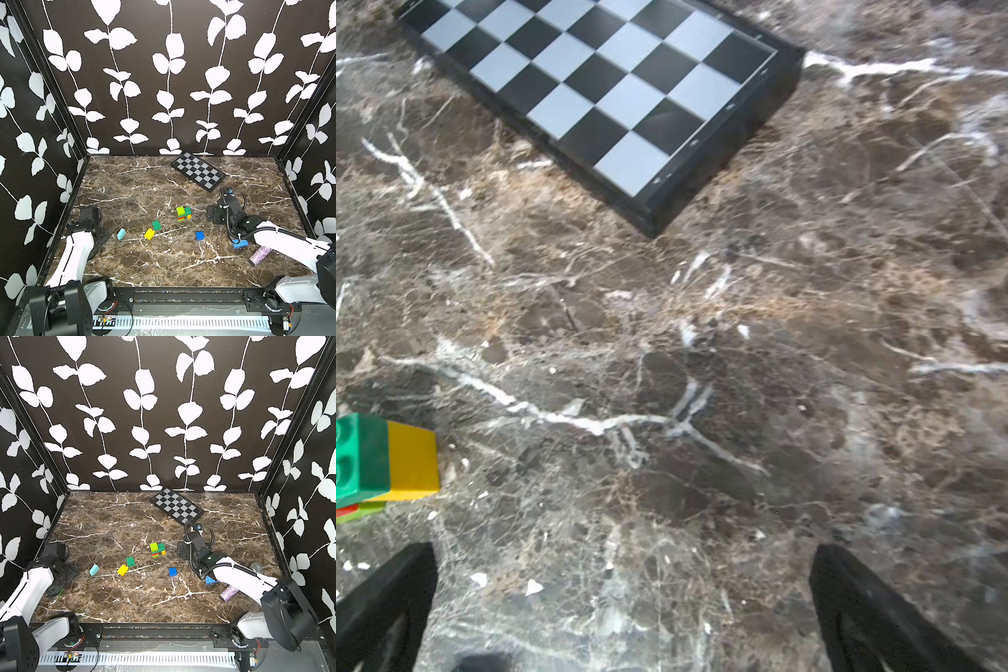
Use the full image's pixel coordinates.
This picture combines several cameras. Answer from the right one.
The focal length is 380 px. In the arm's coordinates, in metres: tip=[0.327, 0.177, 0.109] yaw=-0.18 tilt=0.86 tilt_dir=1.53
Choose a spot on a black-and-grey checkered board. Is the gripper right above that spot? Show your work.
Black-and-grey checkered board: at (613, 88)
Where the gripper would land: (652, 535)
Error right in the image ≈ -0.017 m
Error up in the image ≈ 0.244 m
Image right, in the arm's axes = (cos(yaw), sin(yaw)) = (cos(-0.18), sin(-0.18)) = (0.984, -0.179)
Image up, in the arm's axes = (-sin(yaw), cos(yaw)) = (0.179, 0.984)
Move = error right × image right + error up × image up = -0.017 × (0.984, -0.179) + 0.244 × (0.179, 0.984) = (0.027, 0.243) m
Goal = tip + move = (0.327, 0.177) + (0.027, 0.243) = (0.354, 0.420) m
Distance to move = √(0.027² + 0.243²) = 0.244 m
Lined up (within 0.02 m)? 0.244 ≥ 0.02, so no
